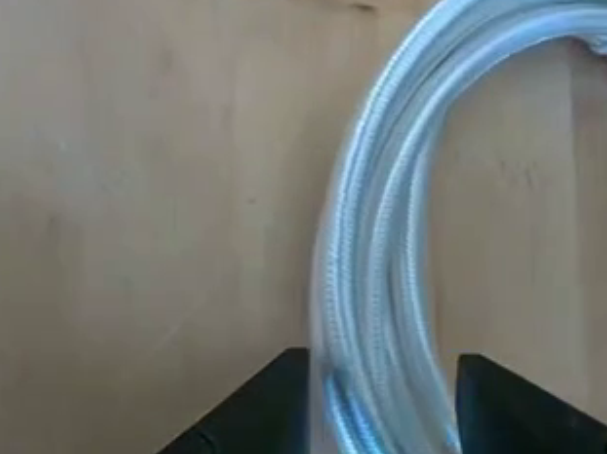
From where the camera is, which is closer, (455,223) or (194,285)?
(194,285)

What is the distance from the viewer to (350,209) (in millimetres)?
112

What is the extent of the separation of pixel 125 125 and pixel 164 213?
15 millimetres

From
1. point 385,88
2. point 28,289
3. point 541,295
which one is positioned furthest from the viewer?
point 541,295

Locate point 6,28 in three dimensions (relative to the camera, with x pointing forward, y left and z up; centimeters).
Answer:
(9.7, 4.4, 2.9)

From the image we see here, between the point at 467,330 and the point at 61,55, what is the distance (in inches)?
3.52

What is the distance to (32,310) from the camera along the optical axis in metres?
0.095

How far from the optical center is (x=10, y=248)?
3.73 inches

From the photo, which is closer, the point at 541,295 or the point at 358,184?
the point at 358,184

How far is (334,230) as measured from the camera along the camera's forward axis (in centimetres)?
11.2

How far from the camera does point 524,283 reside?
0.134 metres

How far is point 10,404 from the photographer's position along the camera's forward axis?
0.093 metres

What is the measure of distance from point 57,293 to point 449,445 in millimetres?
75

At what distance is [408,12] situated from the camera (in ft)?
0.420

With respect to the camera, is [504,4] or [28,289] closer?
[28,289]

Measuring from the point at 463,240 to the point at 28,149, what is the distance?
0.268 ft

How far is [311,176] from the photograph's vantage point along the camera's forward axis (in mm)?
117

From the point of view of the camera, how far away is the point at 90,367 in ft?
0.323

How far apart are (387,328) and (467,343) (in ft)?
0.076

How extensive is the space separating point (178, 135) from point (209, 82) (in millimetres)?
11

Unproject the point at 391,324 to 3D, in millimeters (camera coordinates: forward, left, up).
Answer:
(115, -16, -18)

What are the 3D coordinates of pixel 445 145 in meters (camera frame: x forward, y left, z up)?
(0.128, -0.029, 0.016)

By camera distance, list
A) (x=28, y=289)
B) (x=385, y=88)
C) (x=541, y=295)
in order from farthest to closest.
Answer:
(x=541, y=295) > (x=385, y=88) > (x=28, y=289)
